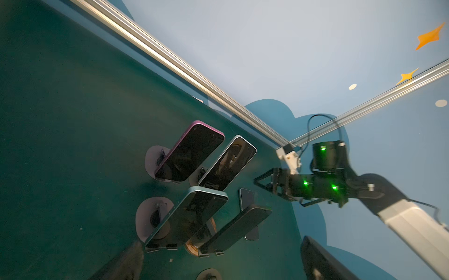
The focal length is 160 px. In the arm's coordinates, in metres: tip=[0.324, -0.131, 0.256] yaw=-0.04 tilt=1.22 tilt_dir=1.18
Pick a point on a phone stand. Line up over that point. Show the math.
Phone stand: at (155, 207)
Going straight down, the gripper lands at: (109, 265)
Offset right in the picture ≈ 0.048 m
Offset up in the picture ≈ 0.092 m
Picture right, in the arm's axes = (cos(yaw), sin(yaw)) = (cos(-0.04), sin(-0.04)) = (0.999, -0.040)
Picture up, in the arm's axes = (-sin(yaw), cos(yaw)) = (0.040, 0.999)
Move = offset right × picture right + offset up × picture up = 0.048 × (0.999, -0.040) + 0.092 × (0.040, 0.999) = (0.052, 0.090) m
Goal = tip + move = (0.324, -0.131) + (0.052, 0.090) = (0.376, -0.041) m
Length of the move = √(0.052² + 0.090²) = 0.104 m
Lined up to begin with (within 0.02 m)? 0.104 ≥ 0.02, so no
